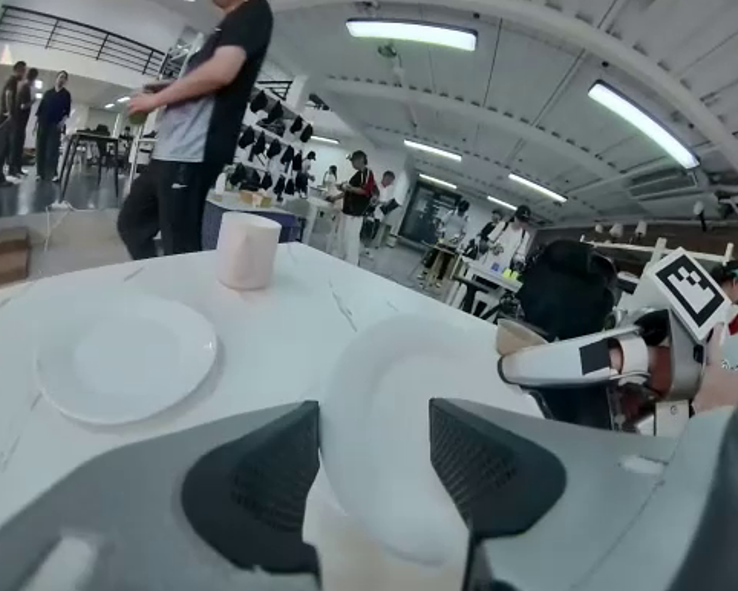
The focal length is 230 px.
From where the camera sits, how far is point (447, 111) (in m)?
2.706

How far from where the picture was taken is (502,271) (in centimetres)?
206.5

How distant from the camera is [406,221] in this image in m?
5.262

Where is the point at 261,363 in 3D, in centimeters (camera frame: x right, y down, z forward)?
(-9.8, 6.2, 19.6)

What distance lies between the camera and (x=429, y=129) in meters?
3.831

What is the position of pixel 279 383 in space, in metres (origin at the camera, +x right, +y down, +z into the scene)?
(-0.076, 0.075, 0.184)

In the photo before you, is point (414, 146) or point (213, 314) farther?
point (414, 146)

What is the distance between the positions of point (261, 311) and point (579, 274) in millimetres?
1316

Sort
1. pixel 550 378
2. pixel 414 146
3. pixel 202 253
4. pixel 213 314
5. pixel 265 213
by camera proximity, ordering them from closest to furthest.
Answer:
pixel 550 378, pixel 213 314, pixel 202 253, pixel 265 213, pixel 414 146

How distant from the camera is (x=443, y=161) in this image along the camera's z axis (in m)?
4.652

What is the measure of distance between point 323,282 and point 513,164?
522.7 cm

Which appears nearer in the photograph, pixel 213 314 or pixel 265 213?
pixel 213 314

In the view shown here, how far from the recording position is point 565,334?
954 millimetres

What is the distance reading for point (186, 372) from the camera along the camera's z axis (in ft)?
0.479

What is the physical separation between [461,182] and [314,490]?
5627mm

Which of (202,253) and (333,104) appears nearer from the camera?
(202,253)

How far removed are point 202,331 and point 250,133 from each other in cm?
276.2

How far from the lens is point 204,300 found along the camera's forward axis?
246mm

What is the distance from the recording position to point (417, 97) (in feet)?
8.952

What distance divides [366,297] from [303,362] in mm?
232

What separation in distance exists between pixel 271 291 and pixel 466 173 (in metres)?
5.623

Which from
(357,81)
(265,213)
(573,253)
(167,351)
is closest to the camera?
(167,351)

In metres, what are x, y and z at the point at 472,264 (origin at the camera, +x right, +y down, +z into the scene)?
(0.885, -0.267, 1.875)
